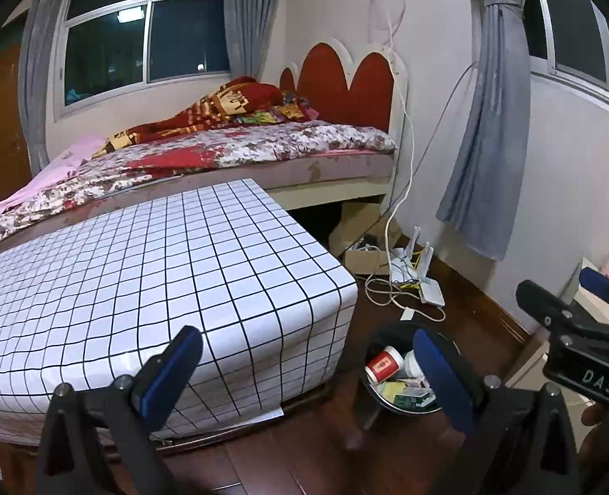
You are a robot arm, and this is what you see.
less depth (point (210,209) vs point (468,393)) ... point (468,393)
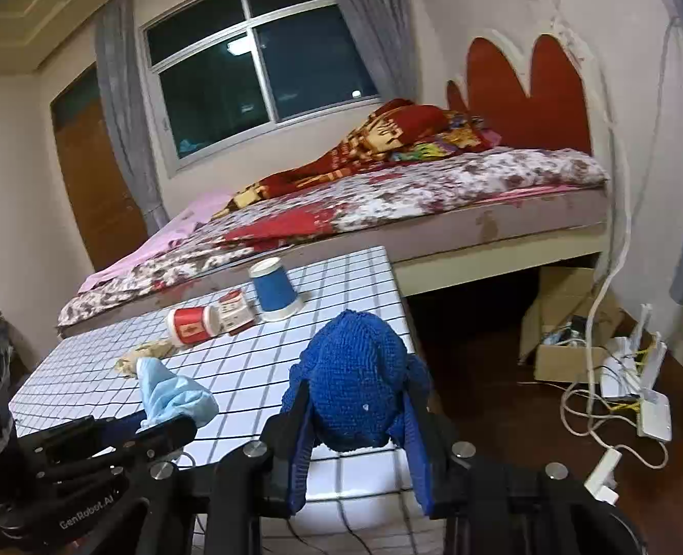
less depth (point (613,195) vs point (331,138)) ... point (613,195)
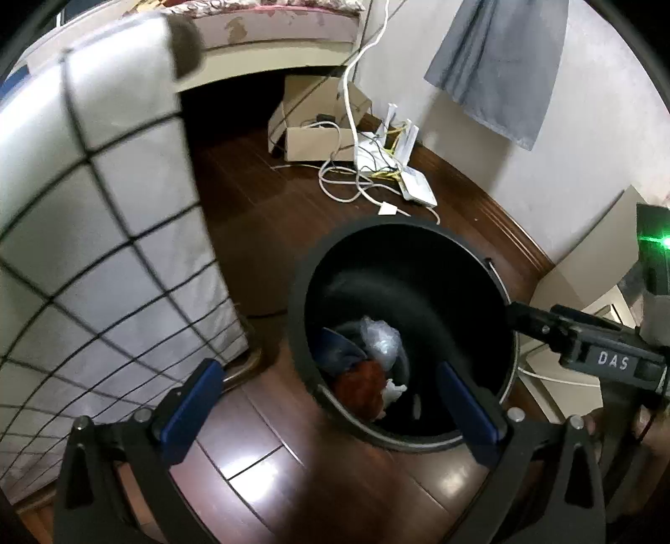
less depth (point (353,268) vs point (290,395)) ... point (353,268)
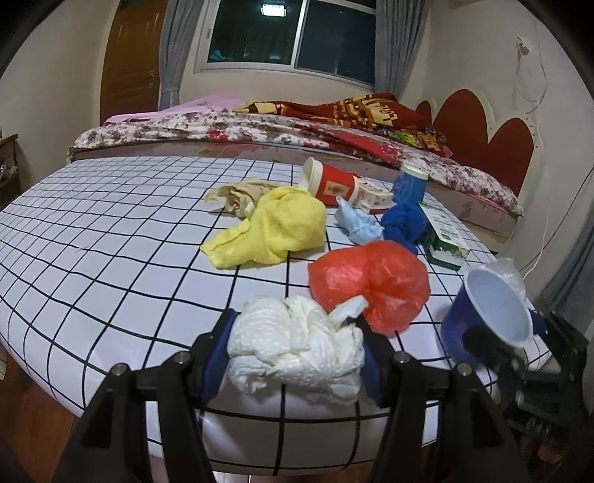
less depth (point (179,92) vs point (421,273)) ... point (421,273)
